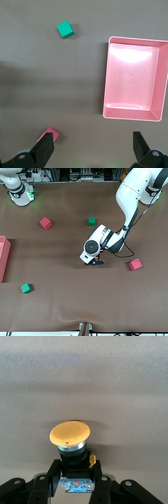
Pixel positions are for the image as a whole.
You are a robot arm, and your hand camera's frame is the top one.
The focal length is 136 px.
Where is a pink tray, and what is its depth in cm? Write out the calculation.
Location: (164, 80)
Opposite edges: (106, 77), (166, 82)
Size in the image = sqrt((166 - 106)^2 + (82 - 77)^2) = 60 px
True size: about 25.6 cm
Depth = focal length * true size / size in the image = 136 * 25.6 / 60 = 58.0 cm
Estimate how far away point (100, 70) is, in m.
0.62
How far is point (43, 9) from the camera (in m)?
0.58
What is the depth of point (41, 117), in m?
0.66
